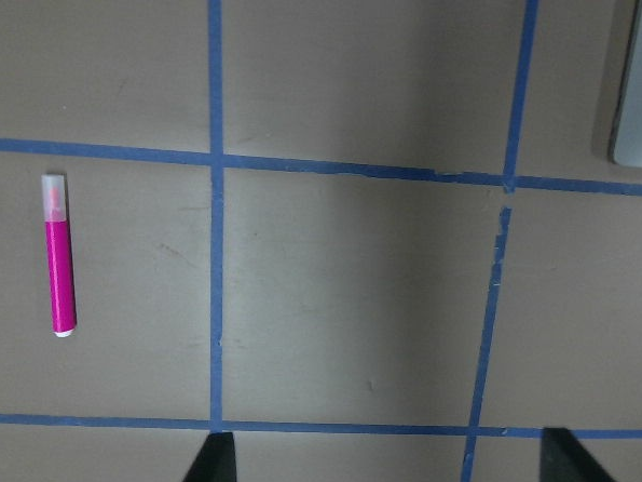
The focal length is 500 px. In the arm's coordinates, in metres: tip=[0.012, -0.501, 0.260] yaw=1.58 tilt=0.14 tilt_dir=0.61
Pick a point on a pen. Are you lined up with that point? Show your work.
Pen: pixel (52, 183)
Where the gripper would land: (337, 256)
Gap right in the image ≈ -0.220 m
Gap up in the image ≈ 0.069 m
Image right, in the arm's axes = (cos(yaw), sin(yaw)) = (cos(1.58), sin(1.58)) = (-0.009, 1.000)
Image up, in the arm's axes = (-sin(yaw), cos(yaw)) = (-1.000, -0.009)
Move = gap right × image right + gap up × image up = -0.220 × (-0.009, 1.000) + 0.069 × (-1.000, -0.009) = (-0.067, -0.221) m
Goal = tip + move = (0.012, -0.501) + (-0.067, -0.221) = (-0.055, -0.722) m
Distance to move = √((-0.067)² + (-0.221)²) = 0.231 m
Lined up (within 0.02 m)? 0.231 ≥ 0.02, so no
